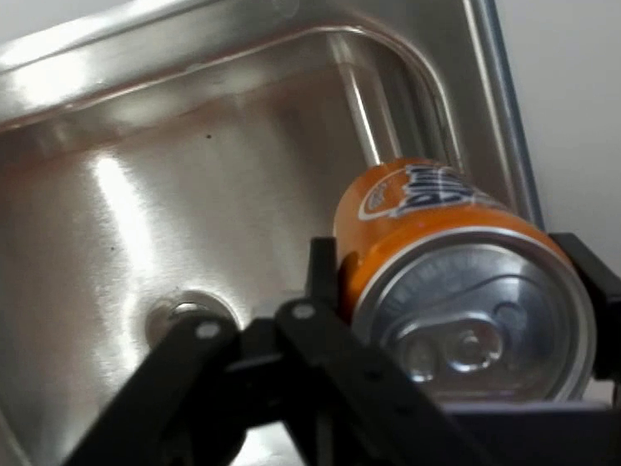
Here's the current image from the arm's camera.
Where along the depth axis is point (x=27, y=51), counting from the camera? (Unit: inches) Around 10.6 inches.
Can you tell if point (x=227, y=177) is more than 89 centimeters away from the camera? No.
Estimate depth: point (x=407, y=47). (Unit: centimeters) Around 26.5 centimeters.
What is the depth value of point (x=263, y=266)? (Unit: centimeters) Around 41.7 centimeters.
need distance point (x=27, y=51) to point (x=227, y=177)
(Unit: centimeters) Around 15.3 centimeters.
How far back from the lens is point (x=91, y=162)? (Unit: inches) Around 15.7 inches.
